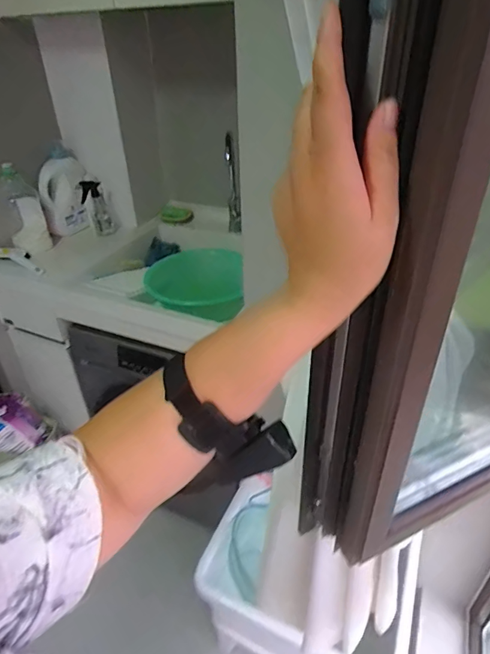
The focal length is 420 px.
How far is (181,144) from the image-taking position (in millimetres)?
1367

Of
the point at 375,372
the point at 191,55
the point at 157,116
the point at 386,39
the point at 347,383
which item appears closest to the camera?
the point at 386,39

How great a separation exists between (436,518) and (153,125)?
1317 mm

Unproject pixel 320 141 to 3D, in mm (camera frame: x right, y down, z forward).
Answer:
(43, -106, 234)

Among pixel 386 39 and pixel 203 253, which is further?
pixel 203 253

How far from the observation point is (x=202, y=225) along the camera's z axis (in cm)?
148.5

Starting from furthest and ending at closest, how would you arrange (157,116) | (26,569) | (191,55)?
(157,116)
(191,55)
(26,569)

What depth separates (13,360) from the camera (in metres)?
1.48

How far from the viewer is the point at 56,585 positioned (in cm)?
28.5

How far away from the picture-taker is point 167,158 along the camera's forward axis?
4.617ft

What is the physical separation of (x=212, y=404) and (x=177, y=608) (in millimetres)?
1422

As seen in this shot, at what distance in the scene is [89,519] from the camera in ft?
1.01

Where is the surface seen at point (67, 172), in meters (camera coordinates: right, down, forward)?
(-0.543, -0.475, 1.265)

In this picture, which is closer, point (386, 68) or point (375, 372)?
point (386, 68)

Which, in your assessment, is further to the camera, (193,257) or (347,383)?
(193,257)

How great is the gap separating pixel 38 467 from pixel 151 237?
123.1cm

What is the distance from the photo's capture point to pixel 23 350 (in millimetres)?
1433

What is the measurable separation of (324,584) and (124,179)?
4.155ft

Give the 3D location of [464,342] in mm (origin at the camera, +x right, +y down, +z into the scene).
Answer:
(243, 17, 467)

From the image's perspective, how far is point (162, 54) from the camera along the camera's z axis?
1.07 metres

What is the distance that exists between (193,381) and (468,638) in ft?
4.14

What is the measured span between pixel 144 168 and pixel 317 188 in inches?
51.52

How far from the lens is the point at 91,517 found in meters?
0.31
